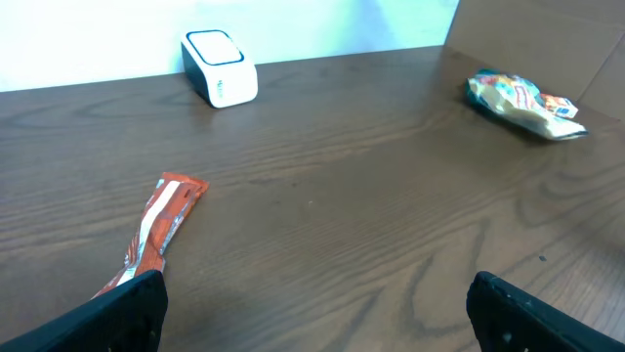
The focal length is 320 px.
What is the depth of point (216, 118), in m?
0.49
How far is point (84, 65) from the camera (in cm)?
50.6
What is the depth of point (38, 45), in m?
0.46
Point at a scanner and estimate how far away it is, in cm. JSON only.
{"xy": [220, 66], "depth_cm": 48.9}
